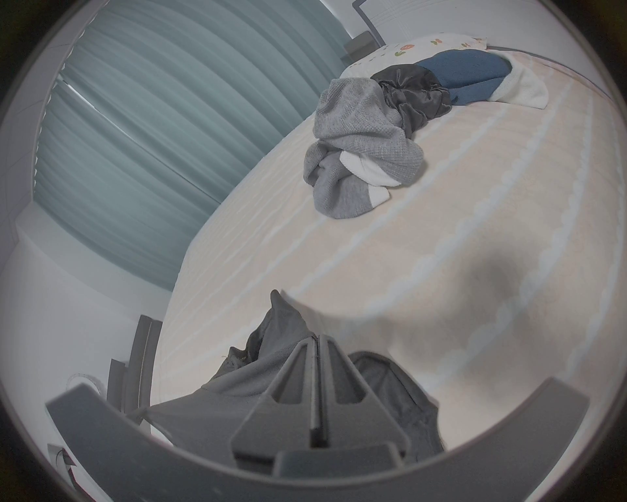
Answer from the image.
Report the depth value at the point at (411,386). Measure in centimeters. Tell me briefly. I'd estimate 9.3 cm.
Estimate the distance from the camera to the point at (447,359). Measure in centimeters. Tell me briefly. Looks like 9.1 cm.
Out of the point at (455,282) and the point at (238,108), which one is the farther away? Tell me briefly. The more distant is the point at (238,108).
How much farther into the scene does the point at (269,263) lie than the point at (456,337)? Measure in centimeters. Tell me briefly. The gap is 19.5 cm.
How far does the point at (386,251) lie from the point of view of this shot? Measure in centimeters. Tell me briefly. Maybe 16.6 cm.
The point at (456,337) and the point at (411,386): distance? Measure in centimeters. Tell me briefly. Somewhere around 4.9 cm.
